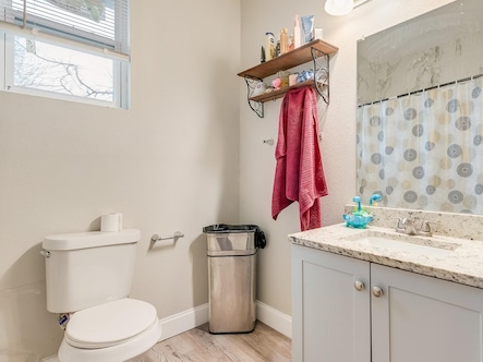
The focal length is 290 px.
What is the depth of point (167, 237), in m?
1.933
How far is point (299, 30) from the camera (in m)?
1.718
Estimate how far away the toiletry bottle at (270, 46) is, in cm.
188.7
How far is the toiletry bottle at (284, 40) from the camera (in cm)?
179.4
